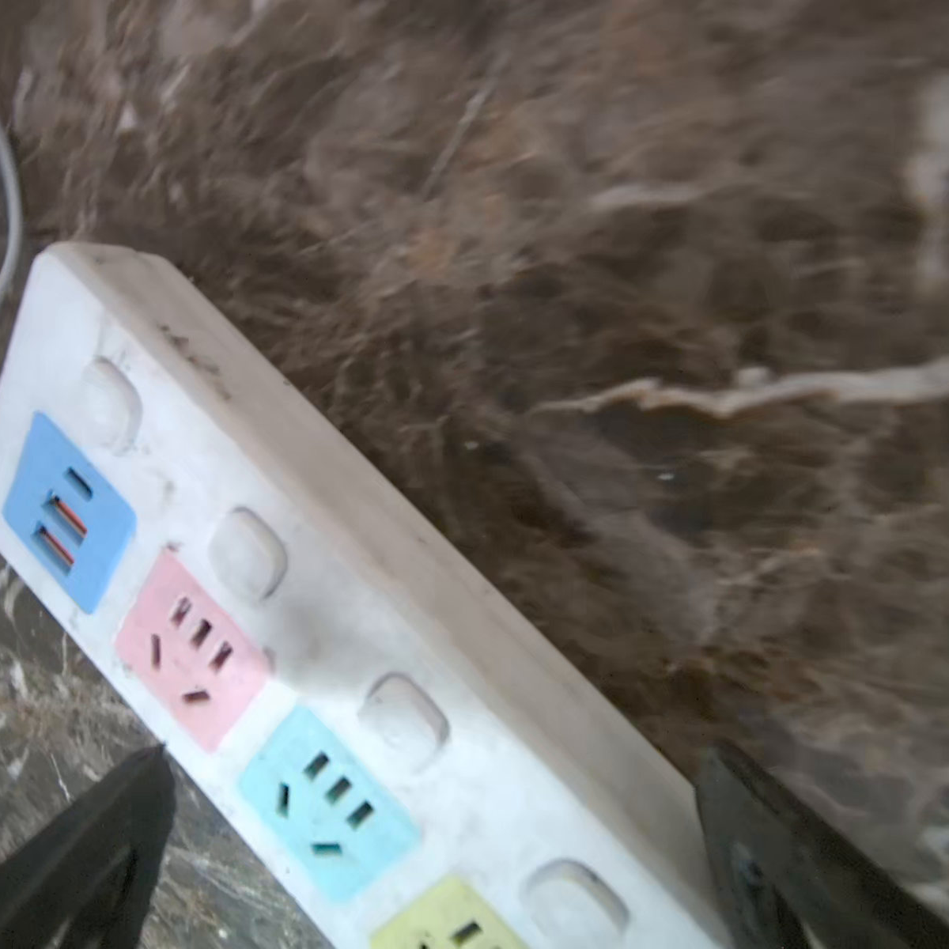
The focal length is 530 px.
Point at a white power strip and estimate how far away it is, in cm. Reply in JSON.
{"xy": [334, 658], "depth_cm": 10.1}
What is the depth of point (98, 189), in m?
0.14
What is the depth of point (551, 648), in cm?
11.3
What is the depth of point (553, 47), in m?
0.09
